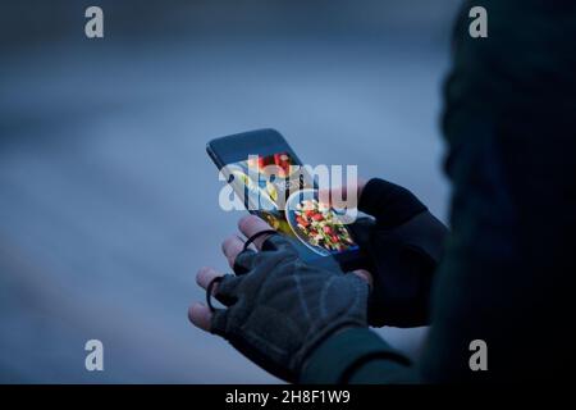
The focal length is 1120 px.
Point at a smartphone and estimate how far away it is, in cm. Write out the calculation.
Pixel: (284, 195)
Edge pixels: (227, 136), (356, 268)
Size in the image = √((356 - 227)² + (268 - 136)²) = 185 px
Real size ≈ 12.5 cm
Depth = focal length × real size / size in the image = 1120 × 12.5 / 185 = 75.7 cm
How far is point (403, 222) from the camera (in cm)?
73.2
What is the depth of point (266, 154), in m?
0.788
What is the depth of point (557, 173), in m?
0.485
